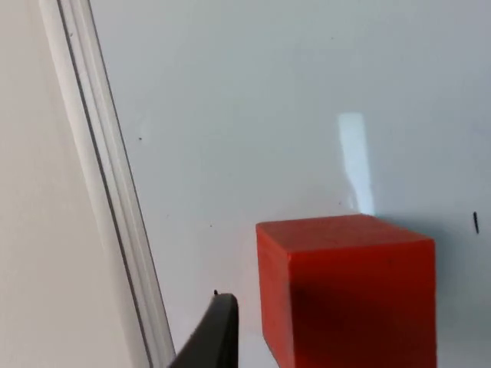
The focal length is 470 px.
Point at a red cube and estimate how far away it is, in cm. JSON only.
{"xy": [345, 288], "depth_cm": 15.4}
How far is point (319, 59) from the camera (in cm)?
20.1
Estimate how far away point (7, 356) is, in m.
0.183
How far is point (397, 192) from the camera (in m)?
0.213
